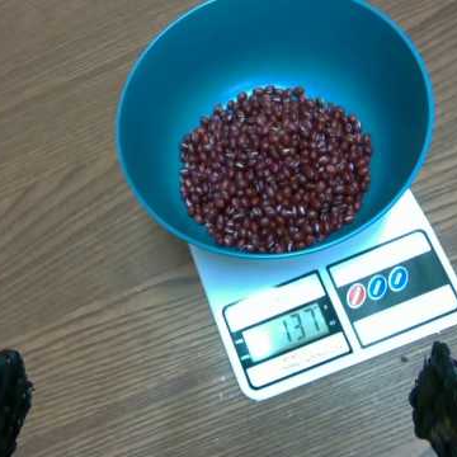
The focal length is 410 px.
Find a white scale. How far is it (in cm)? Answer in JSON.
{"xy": [317, 310], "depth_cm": 26.4}
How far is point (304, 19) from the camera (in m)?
0.255
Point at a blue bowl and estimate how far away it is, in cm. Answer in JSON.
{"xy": [325, 45], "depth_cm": 26.3}
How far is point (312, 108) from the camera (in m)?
0.275
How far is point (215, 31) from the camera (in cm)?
26.1
